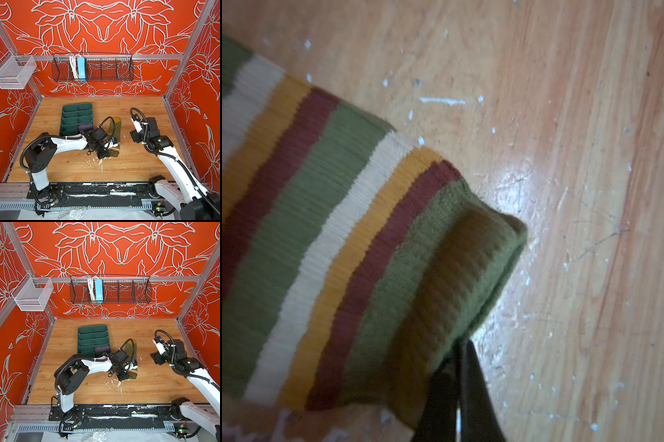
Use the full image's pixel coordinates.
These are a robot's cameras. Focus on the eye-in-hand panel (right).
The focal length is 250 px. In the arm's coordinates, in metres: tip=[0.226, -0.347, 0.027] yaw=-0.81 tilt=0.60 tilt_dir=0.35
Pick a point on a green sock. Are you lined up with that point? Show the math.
Green sock: at (326, 230)
Spot straight below the gripper: (447, 345)
Offset right in the image: about -0.046 m
Offset up in the image: about 0.044 m
Image right, in the arm's axes = (cos(yaw), sin(yaw)) = (cos(-0.81), sin(-0.81)) = (0.689, -0.724)
Image up, in the arm's axes = (-sin(yaw), cos(yaw)) = (0.724, 0.689)
Move = offset right * image right + offset up * image up = -0.046 * (0.689, -0.724) + 0.044 * (0.724, 0.689) = (0.000, 0.064) m
Target = tip + move = (0.226, -0.347) + (0.000, 0.064) = (0.226, -0.283) m
Length of the move = sqrt(0.000^2 + 0.064^2) = 0.064 m
Lined up (within 0.02 m)? 0.064 >= 0.02, so no
